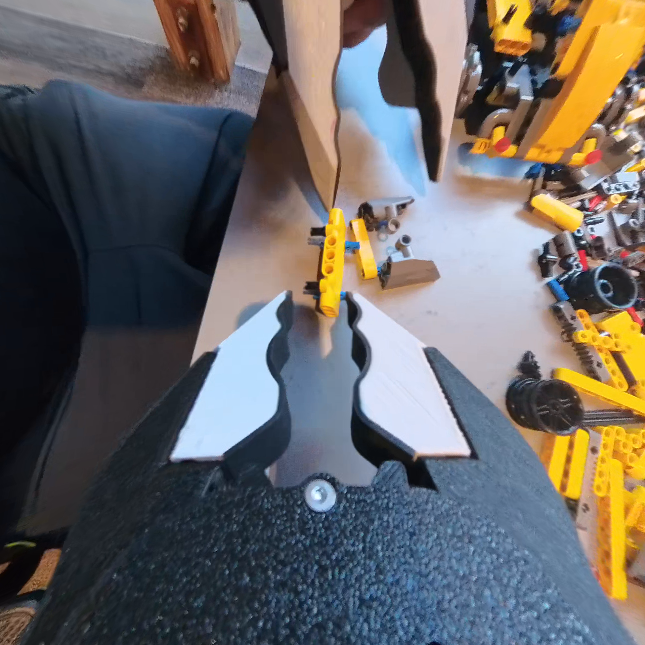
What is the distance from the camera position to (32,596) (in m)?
0.159

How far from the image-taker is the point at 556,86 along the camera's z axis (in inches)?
6.11

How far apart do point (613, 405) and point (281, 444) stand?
22.4 cm

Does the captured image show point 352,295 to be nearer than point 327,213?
Yes

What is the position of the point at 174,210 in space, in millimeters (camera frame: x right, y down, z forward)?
(-161, -122, 294)

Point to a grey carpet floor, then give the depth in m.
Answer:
(69, 55), 0.929 m

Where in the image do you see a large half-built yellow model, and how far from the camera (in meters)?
(558, 80), 0.154 meters

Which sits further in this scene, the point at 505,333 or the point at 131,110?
the point at 131,110

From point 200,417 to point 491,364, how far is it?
170 millimetres

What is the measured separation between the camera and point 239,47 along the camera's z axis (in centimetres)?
101.4

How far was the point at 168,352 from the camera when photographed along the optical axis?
0.254 m

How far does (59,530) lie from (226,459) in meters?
0.280

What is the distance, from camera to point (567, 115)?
0.156 meters

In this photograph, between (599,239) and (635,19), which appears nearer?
(635,19)

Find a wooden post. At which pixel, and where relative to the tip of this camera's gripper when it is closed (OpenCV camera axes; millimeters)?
[199, 35], offset (-385, -885, 694)

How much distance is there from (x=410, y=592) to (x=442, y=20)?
0.203 metres

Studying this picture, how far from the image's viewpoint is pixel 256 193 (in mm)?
173

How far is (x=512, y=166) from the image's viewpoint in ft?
0.663

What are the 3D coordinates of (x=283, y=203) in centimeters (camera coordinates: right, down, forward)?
(-2.5, -7.7, 17.4)

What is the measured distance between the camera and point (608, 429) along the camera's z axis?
6.40 inches
